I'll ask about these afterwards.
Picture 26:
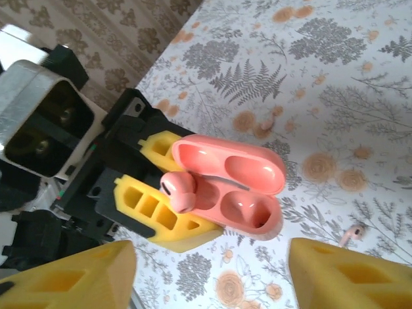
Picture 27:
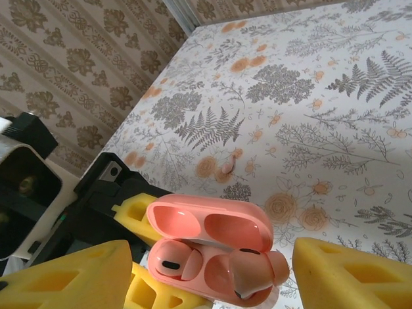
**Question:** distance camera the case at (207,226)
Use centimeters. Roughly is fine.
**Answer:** 11 cm

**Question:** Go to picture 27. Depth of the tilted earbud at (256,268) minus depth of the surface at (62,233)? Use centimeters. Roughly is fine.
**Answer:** -5 cm

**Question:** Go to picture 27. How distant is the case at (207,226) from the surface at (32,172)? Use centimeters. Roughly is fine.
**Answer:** 8 cm

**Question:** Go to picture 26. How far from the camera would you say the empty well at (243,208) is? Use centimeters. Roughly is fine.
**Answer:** 13 cm

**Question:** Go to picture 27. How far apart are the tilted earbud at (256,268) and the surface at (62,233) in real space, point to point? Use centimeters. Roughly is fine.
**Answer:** 11 cm

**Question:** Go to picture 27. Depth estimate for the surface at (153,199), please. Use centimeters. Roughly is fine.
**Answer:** 14 cm

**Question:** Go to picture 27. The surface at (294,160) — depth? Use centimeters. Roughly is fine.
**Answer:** 34 cm

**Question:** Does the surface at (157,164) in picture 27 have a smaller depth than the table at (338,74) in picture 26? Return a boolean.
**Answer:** False

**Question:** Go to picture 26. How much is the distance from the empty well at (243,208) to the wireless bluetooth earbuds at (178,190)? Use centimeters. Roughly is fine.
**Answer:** 3 cm

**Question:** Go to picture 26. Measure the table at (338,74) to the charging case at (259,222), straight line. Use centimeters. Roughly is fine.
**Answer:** 34 cm

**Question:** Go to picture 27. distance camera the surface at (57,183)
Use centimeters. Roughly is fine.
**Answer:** 13 cm

